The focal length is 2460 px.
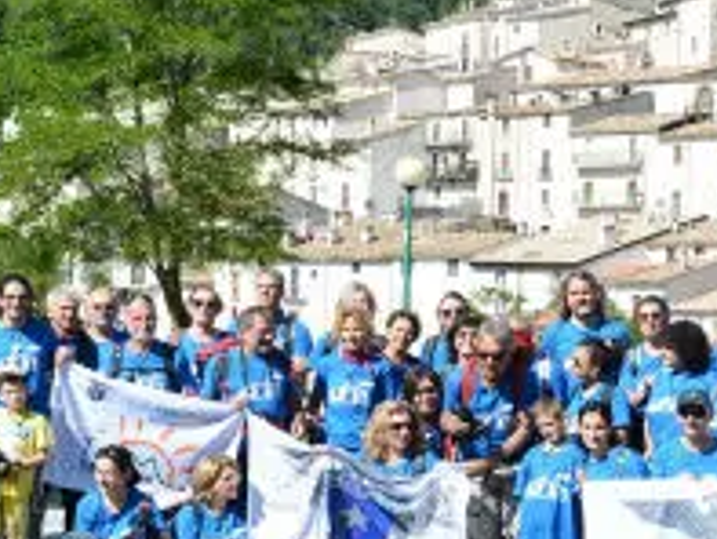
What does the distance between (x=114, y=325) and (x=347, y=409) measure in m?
1.61

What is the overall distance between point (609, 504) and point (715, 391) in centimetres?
97

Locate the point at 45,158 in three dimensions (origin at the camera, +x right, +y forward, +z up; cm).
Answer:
(-383, 2998, 136)

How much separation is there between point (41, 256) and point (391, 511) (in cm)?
1819

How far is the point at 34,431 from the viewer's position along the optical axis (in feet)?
46.2

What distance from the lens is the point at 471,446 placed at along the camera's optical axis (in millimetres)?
14726

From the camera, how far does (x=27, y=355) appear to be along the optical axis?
1461cm

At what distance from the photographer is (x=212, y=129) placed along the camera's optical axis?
3160 cm

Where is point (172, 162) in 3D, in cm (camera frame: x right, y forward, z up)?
(-236, 3116, 136)

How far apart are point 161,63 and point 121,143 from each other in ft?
4.34

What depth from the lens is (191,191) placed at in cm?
3116

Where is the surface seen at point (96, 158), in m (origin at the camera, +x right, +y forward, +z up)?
(-3.25, 30.42, 1.38)

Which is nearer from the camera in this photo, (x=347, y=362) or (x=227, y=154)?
(x=347, y=362)

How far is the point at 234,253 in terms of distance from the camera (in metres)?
31.6

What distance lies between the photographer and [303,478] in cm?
1446

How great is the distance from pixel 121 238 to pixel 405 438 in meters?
17.6

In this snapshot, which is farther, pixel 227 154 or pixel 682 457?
pixel 227 154

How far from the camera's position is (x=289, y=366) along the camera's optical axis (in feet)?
49.8

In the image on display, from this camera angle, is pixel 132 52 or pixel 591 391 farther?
pixel 132 52

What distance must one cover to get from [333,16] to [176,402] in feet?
66.3

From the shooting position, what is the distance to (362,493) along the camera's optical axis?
14412 mm
